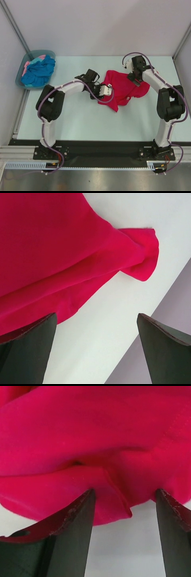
| the red shirt seen at (88,421) offset from the fingertips along pointing direction | 0.5in |
| side offset from the jaws to the red shirt seen at (88,421) | 0.8in left |
